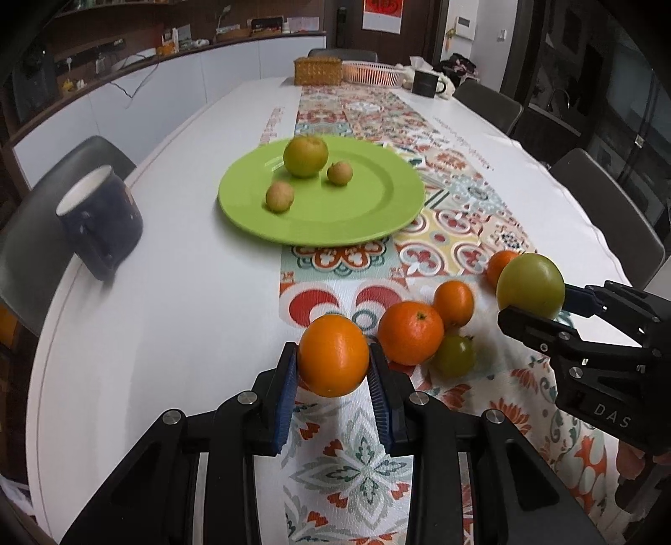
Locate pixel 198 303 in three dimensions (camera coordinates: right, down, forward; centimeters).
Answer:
(-10.4, 1.4, 18.1)

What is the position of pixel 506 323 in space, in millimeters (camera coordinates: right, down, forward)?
(105, 23, 129)

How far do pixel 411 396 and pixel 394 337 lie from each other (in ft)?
0.229

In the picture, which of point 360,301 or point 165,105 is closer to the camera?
point 360,301

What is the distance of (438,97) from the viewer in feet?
2.365

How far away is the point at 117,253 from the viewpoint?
19.1cm

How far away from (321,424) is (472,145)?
1.778 ft

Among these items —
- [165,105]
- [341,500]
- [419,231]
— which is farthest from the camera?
[165,105]

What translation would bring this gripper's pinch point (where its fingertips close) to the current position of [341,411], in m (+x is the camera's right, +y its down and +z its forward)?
(0.006, 0.041, 0.011)

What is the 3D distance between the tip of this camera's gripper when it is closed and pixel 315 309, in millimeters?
57

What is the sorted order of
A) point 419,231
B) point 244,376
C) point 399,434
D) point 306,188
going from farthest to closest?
point 306,188 > point 419,231 > point 244,376 > point 399,434

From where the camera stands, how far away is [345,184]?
0.269 metres

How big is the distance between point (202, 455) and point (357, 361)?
12.6 centimetres

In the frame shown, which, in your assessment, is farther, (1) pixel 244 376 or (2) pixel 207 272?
(2) pixel 207 272

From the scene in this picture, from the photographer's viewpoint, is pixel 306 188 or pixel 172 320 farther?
pixel 306 188

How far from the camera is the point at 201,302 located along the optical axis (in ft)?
0.599

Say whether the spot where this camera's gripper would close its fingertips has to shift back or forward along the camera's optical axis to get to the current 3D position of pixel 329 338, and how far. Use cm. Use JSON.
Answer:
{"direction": "back", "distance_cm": 2.8}

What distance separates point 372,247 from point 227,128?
404mm

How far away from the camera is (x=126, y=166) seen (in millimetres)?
340

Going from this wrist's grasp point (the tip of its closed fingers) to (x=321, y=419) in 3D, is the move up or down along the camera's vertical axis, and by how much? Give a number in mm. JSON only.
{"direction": "down", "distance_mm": 45}

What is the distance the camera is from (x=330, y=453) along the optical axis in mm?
127

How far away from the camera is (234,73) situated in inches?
49.96

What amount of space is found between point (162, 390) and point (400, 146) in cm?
42.8

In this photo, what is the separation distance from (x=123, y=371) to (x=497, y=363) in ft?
0.938

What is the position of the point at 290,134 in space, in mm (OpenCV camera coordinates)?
(-69, -249, 370)

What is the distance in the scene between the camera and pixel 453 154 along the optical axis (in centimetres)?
36.4

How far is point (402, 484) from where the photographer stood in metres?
0.114
